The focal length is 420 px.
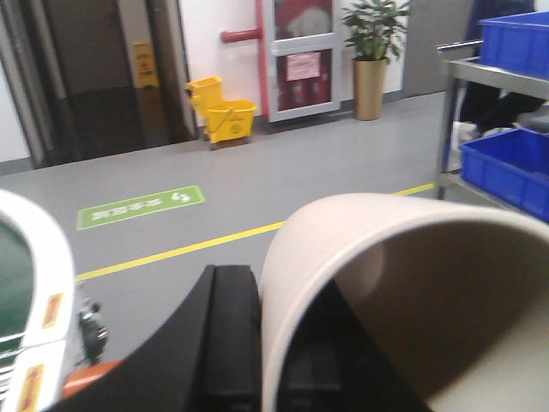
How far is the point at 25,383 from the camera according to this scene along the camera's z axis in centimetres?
54.2

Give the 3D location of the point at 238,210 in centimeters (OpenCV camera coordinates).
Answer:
(-15.6, 14.5, 253.2)

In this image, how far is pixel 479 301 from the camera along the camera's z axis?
12.8cm

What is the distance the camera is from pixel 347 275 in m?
0.160

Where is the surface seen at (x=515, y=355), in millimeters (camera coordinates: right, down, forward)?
(67, 45, 114)

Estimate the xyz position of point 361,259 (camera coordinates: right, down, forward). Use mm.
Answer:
(36, 27, 157)

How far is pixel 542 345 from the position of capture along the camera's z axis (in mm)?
110

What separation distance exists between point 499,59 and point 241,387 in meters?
1.830

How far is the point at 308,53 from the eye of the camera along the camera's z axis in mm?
3540

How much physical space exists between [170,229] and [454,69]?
163.5 centimetres

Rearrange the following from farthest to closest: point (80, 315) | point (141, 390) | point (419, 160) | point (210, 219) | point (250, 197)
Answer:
1. point (419, 160)
2. point (250, 197)
3. point (210, 219)
4. point (80, 315)
5. point (141, 390)

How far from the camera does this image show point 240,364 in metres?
0.080

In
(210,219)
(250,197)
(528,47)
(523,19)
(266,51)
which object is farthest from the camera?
(266,51)

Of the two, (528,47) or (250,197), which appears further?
(250,197)

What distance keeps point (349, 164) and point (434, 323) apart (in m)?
2.926

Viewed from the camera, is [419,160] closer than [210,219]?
No

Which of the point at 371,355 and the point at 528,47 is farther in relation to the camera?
the point at 528,47

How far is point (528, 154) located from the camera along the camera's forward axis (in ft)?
6.089

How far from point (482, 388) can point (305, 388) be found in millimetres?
73

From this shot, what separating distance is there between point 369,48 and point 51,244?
3.192m

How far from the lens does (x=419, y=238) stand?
0.146 metres

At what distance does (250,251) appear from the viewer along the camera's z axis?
2.140m

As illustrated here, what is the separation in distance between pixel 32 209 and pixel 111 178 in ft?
7.340
